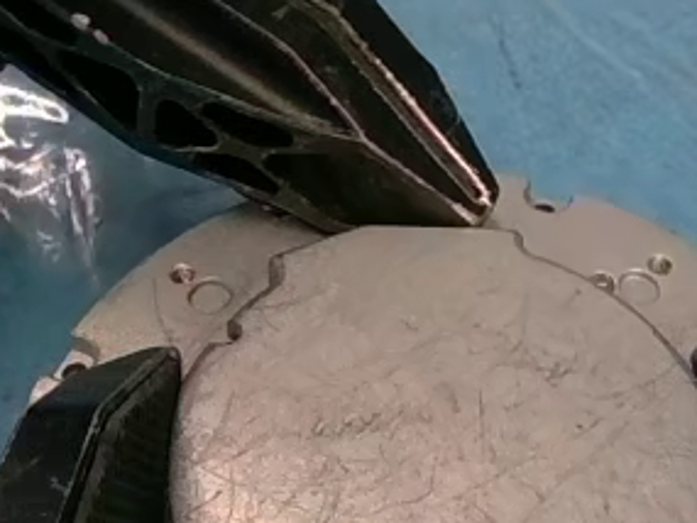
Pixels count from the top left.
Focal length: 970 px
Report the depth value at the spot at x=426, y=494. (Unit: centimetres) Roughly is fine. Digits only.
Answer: 9
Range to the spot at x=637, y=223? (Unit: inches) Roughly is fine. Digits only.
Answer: 5
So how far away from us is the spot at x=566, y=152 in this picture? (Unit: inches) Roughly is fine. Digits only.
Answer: 7
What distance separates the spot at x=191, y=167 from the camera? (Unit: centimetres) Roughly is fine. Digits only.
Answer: 11
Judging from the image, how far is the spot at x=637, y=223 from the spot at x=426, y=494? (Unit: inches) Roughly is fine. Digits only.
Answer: 2
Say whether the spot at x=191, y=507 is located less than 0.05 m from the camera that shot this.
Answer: no
